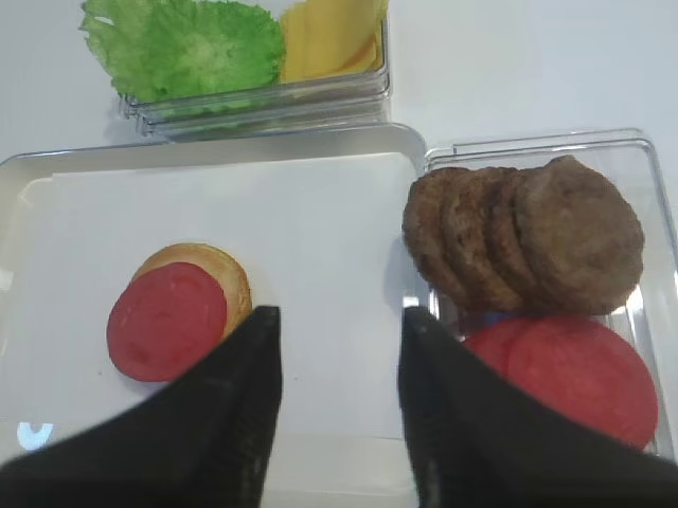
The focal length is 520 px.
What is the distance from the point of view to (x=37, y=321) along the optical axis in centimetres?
40.1

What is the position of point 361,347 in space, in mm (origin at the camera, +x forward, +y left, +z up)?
(344, -13, -73)

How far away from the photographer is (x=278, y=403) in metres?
0.118

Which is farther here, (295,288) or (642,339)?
(295,288)

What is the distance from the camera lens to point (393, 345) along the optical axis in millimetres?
341

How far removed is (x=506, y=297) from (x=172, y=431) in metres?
0.253

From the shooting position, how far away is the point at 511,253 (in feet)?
0.939

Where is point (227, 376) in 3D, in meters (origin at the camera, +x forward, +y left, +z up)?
(0.084, 0.019, -0.022)

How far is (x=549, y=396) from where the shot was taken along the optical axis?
0.918 ft

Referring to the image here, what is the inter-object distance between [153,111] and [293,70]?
4.39 inches

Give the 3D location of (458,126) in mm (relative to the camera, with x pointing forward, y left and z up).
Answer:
(393, -88, 85)

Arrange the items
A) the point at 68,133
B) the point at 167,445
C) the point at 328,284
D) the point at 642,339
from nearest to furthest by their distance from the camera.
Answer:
the point at 167,445 < the point at 642,339 < the point at 328,284 < the point at 68,133

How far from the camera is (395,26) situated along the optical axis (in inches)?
17.38

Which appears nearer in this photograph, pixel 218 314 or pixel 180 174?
pixel 218 314

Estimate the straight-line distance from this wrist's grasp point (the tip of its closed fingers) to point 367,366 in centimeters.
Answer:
22.5

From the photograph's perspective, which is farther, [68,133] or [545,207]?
[68,133]

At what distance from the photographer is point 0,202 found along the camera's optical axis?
0.441m

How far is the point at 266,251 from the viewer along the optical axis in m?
0.386

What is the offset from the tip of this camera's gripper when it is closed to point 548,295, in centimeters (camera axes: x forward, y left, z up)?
(16.2, -11.3, -0.6)

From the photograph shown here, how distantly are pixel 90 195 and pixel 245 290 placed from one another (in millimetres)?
178

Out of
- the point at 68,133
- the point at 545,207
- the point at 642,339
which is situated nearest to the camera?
the point at 545,207

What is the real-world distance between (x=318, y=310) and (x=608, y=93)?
26.2cm

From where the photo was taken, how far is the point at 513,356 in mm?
289

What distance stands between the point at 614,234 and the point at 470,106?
0.486 ft

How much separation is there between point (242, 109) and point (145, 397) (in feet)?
0.702

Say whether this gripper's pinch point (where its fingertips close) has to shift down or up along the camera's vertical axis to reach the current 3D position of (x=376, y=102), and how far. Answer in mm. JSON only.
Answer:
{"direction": "up", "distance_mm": 123}

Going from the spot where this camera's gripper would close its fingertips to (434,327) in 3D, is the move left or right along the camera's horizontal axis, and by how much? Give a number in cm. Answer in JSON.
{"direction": "right", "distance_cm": 1.9}
